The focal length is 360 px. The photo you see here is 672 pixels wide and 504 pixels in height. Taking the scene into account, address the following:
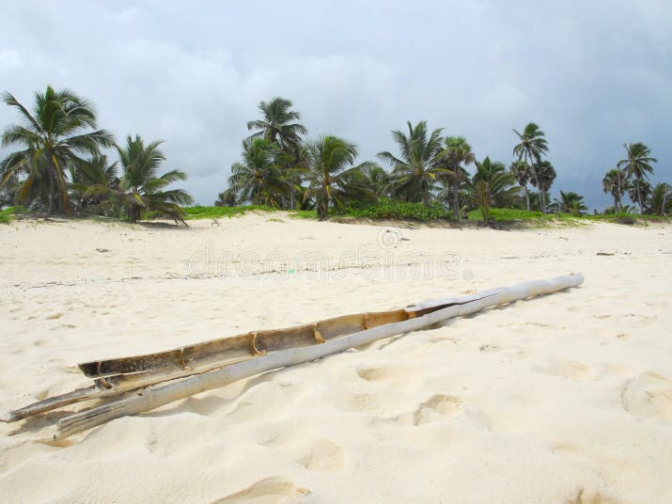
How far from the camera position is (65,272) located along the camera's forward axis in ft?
24.5

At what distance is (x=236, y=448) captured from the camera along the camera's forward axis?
1.29m

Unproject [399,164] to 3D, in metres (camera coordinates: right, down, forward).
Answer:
(4.25, -5.87, 23.94)

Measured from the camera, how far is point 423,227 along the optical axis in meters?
18.8

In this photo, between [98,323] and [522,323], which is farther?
[98,323]

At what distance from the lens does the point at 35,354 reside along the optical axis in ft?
7.81

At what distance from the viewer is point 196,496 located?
1060 mm

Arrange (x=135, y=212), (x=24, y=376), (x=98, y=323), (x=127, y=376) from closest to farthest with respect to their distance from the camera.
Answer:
(x=127, y=376) → (x=24, y=376) → (x=98, y=323) → (x=135, y=212)

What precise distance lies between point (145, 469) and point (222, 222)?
646 inches

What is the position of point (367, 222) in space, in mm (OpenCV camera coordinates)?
(1609, -1550, 18698)

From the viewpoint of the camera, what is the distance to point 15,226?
39.6 ft

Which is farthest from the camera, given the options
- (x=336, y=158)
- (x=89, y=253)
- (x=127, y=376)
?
(x=336, y=158)

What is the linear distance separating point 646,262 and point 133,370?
726 cm

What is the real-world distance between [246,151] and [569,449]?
24658 millimetres

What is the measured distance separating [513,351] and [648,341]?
0.80 metres

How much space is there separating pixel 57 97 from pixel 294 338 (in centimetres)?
1943

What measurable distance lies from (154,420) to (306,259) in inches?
335

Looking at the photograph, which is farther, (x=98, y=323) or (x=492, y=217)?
(x=492, y=217)

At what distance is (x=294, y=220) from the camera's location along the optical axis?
18345 millimetres

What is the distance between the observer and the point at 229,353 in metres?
2.03

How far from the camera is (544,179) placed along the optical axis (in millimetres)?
43755

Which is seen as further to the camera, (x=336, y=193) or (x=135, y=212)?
(x=336, y=193)

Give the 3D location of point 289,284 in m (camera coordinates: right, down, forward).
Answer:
(-0.70, 0.49, 5.44)
